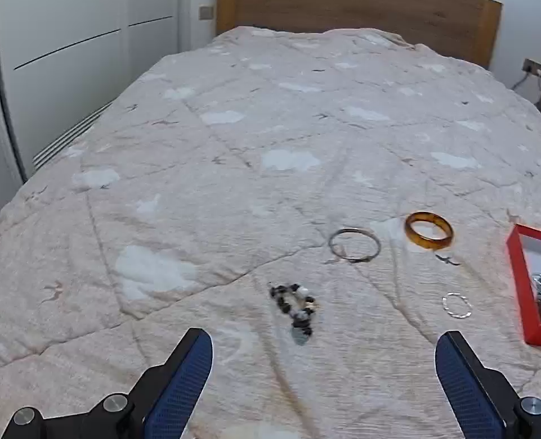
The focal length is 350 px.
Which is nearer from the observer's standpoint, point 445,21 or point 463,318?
point 463,318

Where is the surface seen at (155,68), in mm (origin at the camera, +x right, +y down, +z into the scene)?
(-436, -553, 1143)

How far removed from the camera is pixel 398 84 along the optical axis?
3.664ft

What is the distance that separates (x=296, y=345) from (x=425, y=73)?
128.0 centimetres

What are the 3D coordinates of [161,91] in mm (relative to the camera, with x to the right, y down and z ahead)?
(-335, -382, 960)

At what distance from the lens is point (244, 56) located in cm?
124.7

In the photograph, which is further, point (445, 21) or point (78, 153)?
point (445, 21)

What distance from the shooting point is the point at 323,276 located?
0.404 metres

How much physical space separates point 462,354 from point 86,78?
1.406 meters

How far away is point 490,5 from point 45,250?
2144 millimetres

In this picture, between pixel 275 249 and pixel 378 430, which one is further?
pixel 275 249

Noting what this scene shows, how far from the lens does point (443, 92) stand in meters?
1.085

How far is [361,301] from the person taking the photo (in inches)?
14.89

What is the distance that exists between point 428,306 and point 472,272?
0.096 m

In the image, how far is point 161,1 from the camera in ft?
5.024

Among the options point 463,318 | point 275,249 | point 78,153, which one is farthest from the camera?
point 78,153

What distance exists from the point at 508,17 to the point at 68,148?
7.099ft

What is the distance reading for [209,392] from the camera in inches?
11.73

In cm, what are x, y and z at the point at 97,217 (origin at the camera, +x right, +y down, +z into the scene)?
(-26.2, -0.6, 47.6)

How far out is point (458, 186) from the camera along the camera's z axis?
58.7 centimetres

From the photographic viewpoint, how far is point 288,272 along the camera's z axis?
1.338ft

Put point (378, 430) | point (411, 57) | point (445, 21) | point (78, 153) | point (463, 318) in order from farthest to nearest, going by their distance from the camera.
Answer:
point (445, 21) > point (411, 57) > point (78, 153) > point (463, 318) > point (378, 430)
